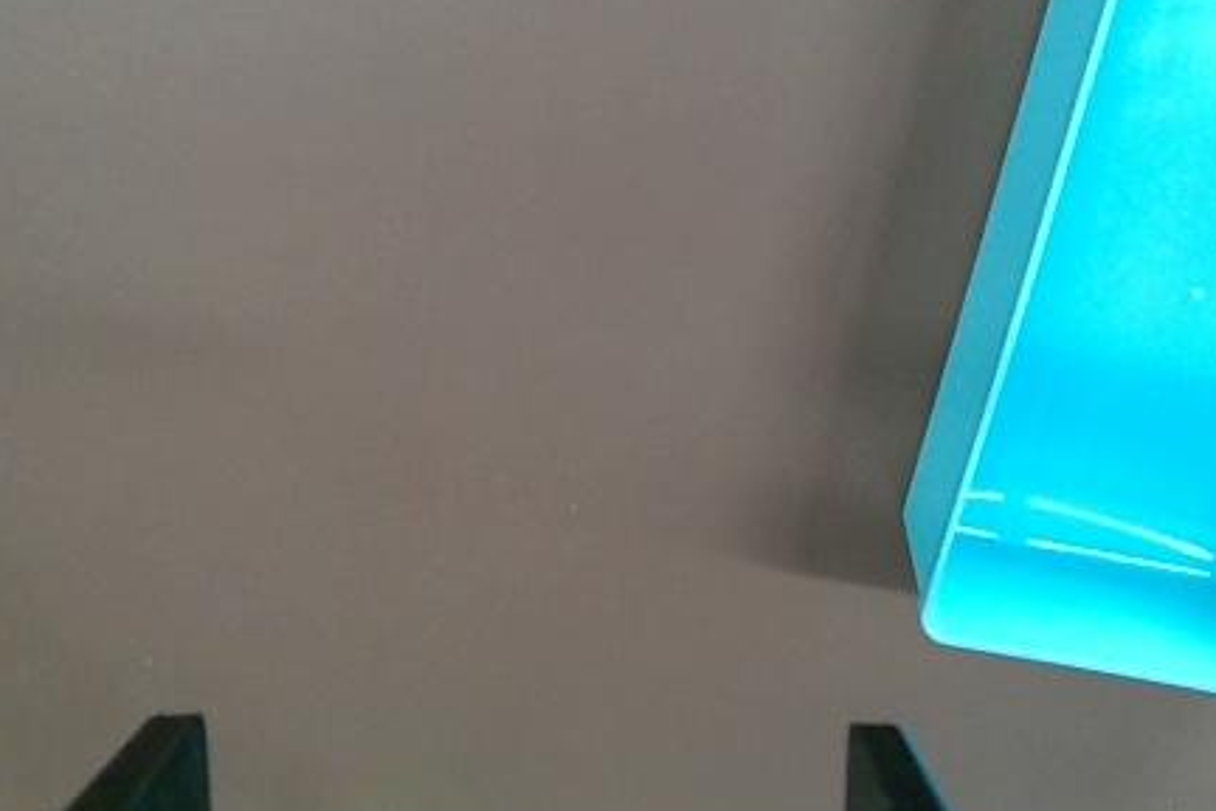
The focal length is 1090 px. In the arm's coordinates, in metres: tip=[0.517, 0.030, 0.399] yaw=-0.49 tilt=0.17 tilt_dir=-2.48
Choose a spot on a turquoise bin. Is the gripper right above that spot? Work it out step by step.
Turquoise bin: at (997, 378)
Going straight down, the gripper lands at: (635, 251)
Error right in the picture: about 0.156 m
Error up in the picture: about -0.036 m
Picture right, in the arm's axes = (cos(yaw), sin(yaw)) = (cos(-0.49), sin(-0.49)) = (0.882, -0.471)
Picture up, in the arm's axes = (-sin(yaw), cos(yaw)) = (0.471, 0.882)
Move = error right * picture right + error up * picture up = 0.156 * (0.882, -0.471) + (-0.036) * (0.471, 0.882) = (0.121, -0.105) m
Goal = tip + move = (0.517, 0.030) + (0.121, -0.105) = (0.638, -0.075) m
Distance to move = sqrt(0.121^2 + (-0.105)^2) = 0.160 m
Lined up (within 0.02 m)? 0.160 >= 0.02, so no
